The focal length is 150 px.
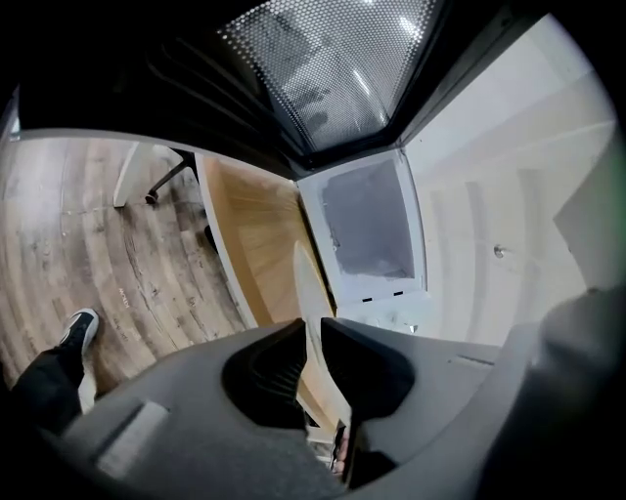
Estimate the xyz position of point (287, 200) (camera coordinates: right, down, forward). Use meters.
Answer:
(-0.049, -0.090, 0.277)

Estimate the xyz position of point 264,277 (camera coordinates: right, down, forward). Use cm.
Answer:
(-5.3, 3.4, 15.8)

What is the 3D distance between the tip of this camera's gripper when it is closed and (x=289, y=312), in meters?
0.09

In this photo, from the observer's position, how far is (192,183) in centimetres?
75.2

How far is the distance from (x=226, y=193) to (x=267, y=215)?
72 millimetres

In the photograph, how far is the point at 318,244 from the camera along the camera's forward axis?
33.7 cm

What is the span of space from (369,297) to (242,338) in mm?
346

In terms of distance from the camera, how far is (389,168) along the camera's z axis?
0.28 meters

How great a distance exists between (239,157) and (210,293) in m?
0.89

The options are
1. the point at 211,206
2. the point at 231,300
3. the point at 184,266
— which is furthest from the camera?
the point at 231,300

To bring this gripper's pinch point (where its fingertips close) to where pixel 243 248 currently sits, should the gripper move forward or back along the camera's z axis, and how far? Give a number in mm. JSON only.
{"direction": "forward", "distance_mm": 26}

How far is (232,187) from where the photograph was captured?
0.14 meters

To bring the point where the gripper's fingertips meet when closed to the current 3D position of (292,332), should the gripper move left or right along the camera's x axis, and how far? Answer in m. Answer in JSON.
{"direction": "left", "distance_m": 0.020}

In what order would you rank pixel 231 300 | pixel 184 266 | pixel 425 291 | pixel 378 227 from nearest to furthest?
pixel 425 291 < pixel 378 227 < pixel 184 266 < pixel 231 300

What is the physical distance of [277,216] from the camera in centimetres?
22.3

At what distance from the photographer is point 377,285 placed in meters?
0.34

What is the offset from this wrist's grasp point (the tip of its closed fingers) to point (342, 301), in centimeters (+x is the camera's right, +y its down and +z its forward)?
(7.2, 8.9, 25.8)

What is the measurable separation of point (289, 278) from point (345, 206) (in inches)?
16.45

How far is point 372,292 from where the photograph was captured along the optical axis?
1.128 feet

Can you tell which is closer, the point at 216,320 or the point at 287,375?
the point at 287,375

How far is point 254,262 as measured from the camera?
0.15 m

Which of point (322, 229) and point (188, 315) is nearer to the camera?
point (322, 229)

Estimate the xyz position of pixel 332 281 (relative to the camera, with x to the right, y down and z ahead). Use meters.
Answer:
(0.049, 0.087, 0.358)

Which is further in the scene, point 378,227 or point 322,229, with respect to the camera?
point 378,227

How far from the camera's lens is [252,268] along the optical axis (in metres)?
0.14

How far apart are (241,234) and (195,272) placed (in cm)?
81.7

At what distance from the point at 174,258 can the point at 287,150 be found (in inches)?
32.08
